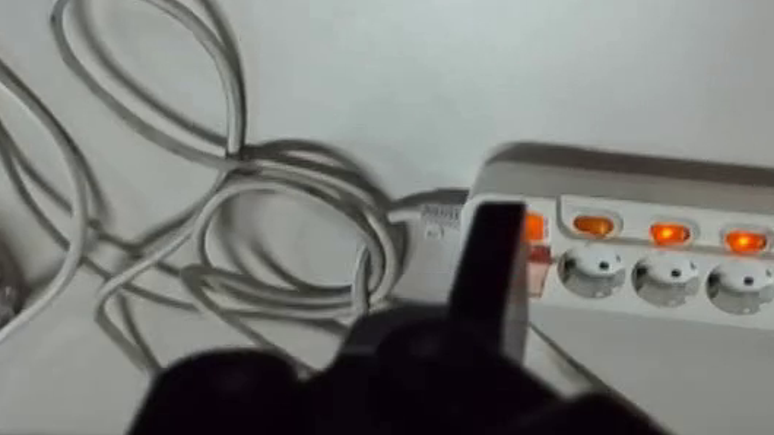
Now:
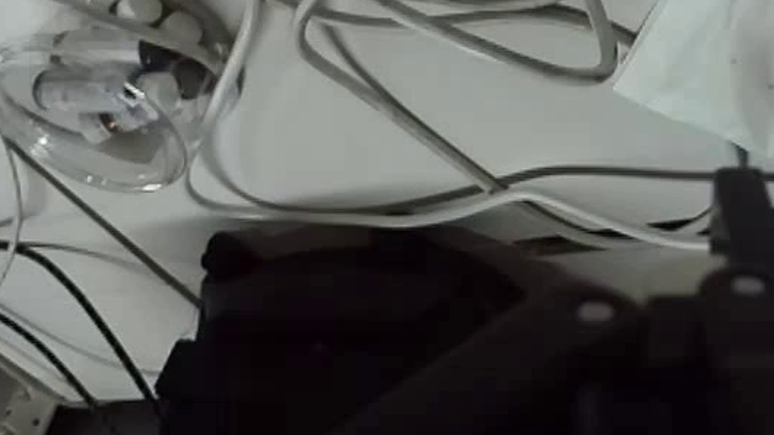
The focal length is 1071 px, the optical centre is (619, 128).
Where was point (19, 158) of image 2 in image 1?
out of view
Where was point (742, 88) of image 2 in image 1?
hidden
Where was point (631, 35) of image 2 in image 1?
hidden
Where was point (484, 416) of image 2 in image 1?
on the gripper
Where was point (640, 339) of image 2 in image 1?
on the gripper
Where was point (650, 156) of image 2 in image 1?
out of view
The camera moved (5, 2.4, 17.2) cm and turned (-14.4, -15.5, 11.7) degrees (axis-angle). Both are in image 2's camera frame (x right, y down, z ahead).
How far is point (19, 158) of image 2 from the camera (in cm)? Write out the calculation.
In image 1: out of view, so can't triangulate
Depth by eye: about 79.2 cm
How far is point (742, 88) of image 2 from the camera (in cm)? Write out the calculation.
In image 1: hidden, so can't triangulate
Depth by eye: about 56.4 cm
